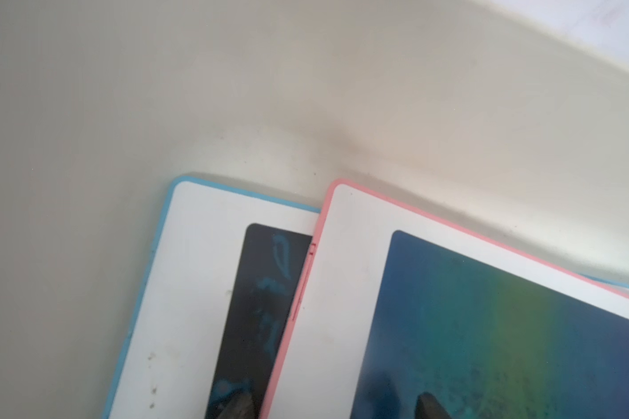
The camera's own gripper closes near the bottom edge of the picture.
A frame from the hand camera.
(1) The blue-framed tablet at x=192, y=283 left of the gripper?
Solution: yes
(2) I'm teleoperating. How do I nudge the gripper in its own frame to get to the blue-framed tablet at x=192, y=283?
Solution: 4.7 cm left; 3.4 cm up; 1.9 cm forward
